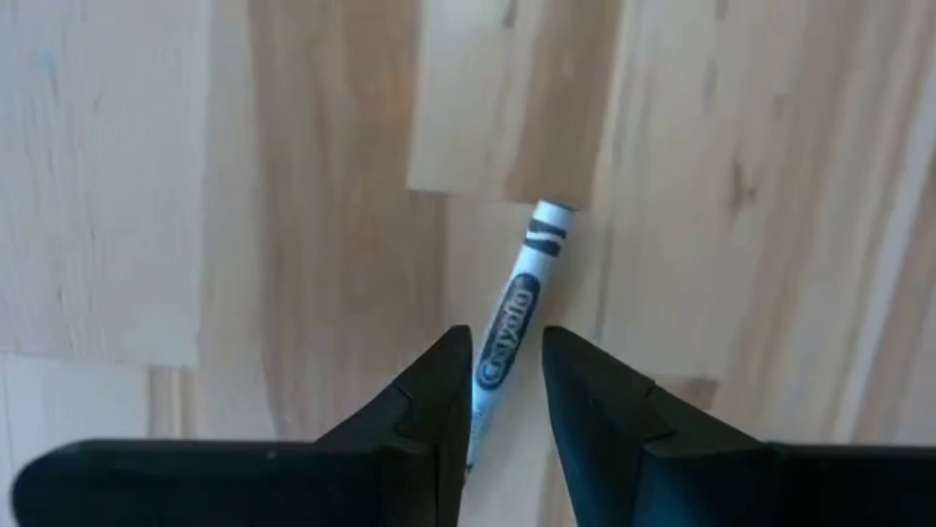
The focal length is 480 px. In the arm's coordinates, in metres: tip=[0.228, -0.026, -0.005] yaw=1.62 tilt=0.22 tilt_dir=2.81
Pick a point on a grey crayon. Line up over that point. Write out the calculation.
Grey crayon: pixel (515, 314)
Going straight down, the gripper lands at: (511, 344)
Gap right in the picture ~ 0.000 m
Gap up in the picture ~ 0.008 m
Picture right, in the arm's axes = (cos(yaw), sin(yaw)) = (cos(1.62), sin(1.62)) = (-0.049, 0.999)
Picture up, in the arm's axes = (-sin(yaw), cos(yaw)) = (-0.999, -0.049)
Move = gap right * picture right + gap up * picture up = 0.000 * (-0.049, 0.999) + 0.008 * (-0.999, -0.049) = (-0.008, 0.000) m
Goal = tip + move = (0.228, -0.026) + (-0.008, 0.000) = (0.220, -0.026) m
Distance to move = sqrt((-0.008)**2 + 0.000**2) = 0.008 m
Lined up before moving (within 0.02 m)? 0.008 < 0.02, so yes
